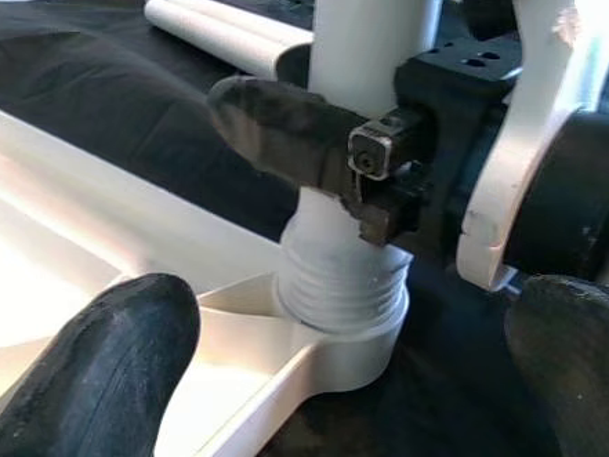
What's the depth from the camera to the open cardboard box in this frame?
Open cardboard box not visible
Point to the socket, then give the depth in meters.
(351, 363), 0.201 meters
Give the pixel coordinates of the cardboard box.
Not in frame
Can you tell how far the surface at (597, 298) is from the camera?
0.076 meters
